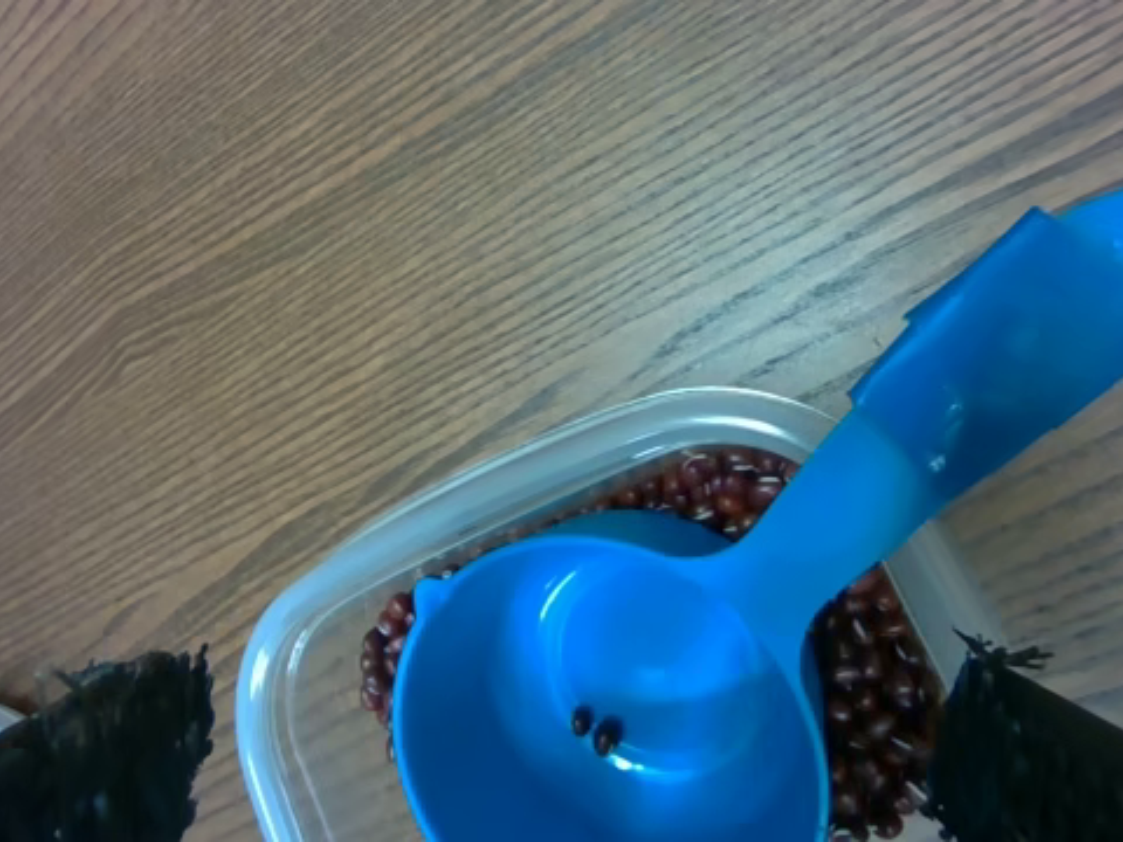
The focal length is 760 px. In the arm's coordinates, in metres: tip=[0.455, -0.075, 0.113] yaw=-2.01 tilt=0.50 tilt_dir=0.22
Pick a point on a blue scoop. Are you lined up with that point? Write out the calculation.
Blue scoop: at (632, 618)
Spot straight below the gripper: (725, 530)
Offset right in the image ≈ -0.017 m
Offset up in the image ≈ -0.016 m
Image right, in the arm's axes = (cos(yaw), sin(yaw)) = (cos(-2.01), sin(-2.01)) = (-0.425, -0.905)
Image up, in the arm's axes = (-sin(yaw), cos(yaw)) = (0.905, -0.425)
Move = offset right × image right + offset up × image up = -0.017 × (-0.425, -0.905) + (-0.016) × (0.905, -0.425) = (-0.007, 0.022) m
Target = tip + move = (0.455, -0.075) + (-0.007, 0.022) = (0.448, -0.053) m
Distance to move = √((-0.007)² + 0.022²) = 0.023 m
Lined up (within 0.02 m)? 0.023 ≥ 0.02, so no
